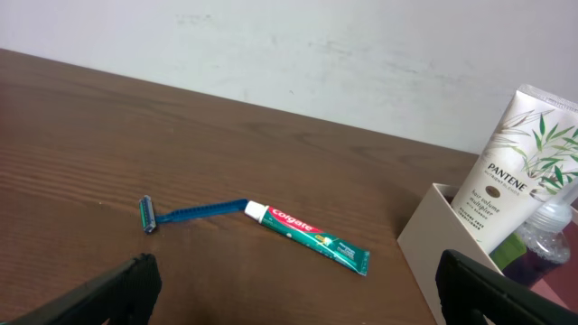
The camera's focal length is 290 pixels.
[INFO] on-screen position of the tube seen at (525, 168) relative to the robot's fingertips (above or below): Above
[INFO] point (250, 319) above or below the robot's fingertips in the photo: Below
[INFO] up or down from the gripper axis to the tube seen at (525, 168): Down
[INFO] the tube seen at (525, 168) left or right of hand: Right
